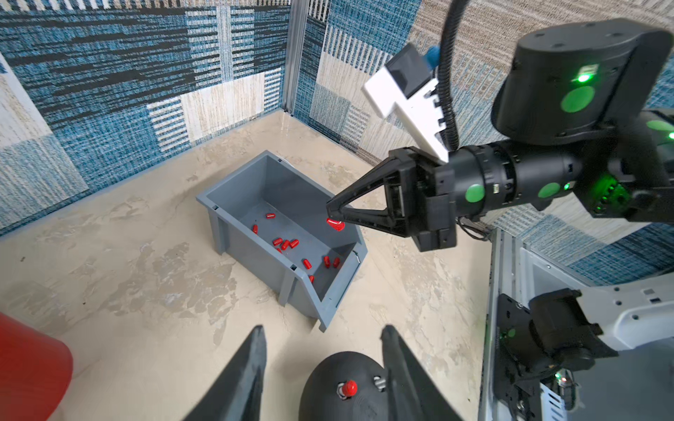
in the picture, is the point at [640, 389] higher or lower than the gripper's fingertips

lower

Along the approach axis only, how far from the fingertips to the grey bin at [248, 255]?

approx. 0.229 meters

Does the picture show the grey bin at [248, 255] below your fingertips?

no

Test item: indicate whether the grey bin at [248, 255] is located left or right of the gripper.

left

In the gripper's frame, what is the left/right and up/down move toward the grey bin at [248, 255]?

0.120 meters left, 0.142 meters down

